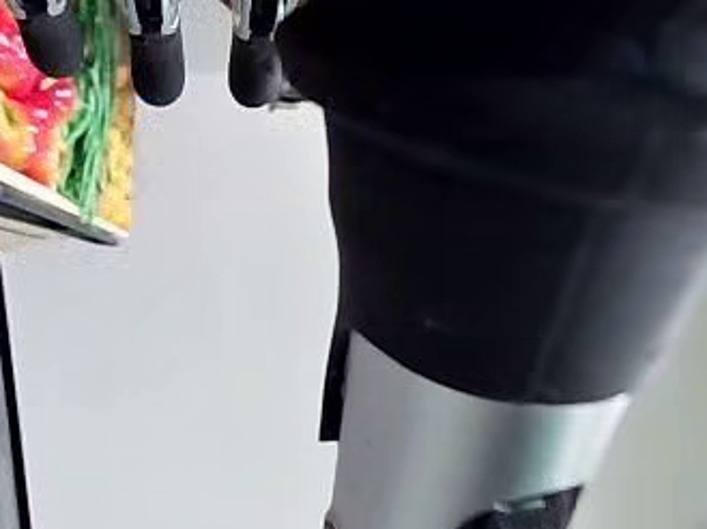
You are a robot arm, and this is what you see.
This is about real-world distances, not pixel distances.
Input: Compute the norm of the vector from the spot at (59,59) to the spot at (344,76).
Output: 147 millimetres
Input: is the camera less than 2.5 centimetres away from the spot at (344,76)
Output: no
